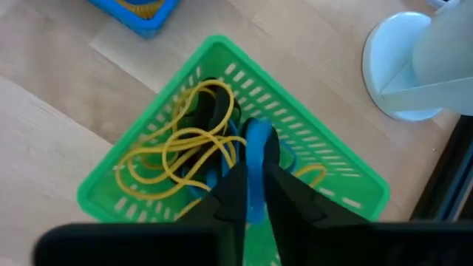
> Suppose a fan blew on the blue basket seen at (145, 26) from the side that faces the centre of the picture. Which way would it get pushed, left or right?
left
> Suppose another picture is butted against this photo's left edge. Is the green basket seen at (352, 185) nearer that shared border than the opposite edge?
no
